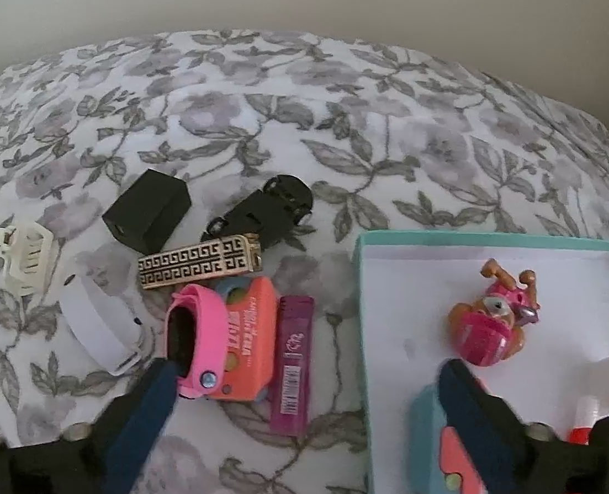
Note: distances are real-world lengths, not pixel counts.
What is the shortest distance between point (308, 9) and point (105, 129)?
11.83 inches

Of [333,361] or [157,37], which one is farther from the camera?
[157,37]

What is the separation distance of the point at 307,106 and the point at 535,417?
0.970 ft

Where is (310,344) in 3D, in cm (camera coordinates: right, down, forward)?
(0.3, 5.4, 18.3)

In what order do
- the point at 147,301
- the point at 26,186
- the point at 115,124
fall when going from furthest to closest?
the point at 115,124, the point at 26,186, the point at 147,301

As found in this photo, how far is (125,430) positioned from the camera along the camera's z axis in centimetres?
6.8

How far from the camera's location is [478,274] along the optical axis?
0.212 m

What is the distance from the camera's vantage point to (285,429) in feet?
0.514

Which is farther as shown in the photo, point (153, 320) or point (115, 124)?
point (115, 124)

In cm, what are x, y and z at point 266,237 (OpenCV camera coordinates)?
(-2.2, -0.5, 19.9)

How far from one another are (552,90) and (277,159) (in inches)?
18.36

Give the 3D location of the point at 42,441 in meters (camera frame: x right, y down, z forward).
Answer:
(-0.170, 0.121, 0.142)

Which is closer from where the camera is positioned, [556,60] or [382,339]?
[382,339]

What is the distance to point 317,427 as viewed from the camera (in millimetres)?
165

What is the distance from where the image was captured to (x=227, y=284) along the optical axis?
18.5cm

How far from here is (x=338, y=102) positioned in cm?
27.8

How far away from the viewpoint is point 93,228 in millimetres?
222

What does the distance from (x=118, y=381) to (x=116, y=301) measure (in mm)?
50

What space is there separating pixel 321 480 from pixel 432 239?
15.5 cm

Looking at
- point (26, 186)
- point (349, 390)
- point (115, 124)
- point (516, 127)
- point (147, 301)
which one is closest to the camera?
point (349, 390)

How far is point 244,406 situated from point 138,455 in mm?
103

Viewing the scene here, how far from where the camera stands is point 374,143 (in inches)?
10.76

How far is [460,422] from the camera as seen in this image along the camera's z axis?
8.7 centimetres
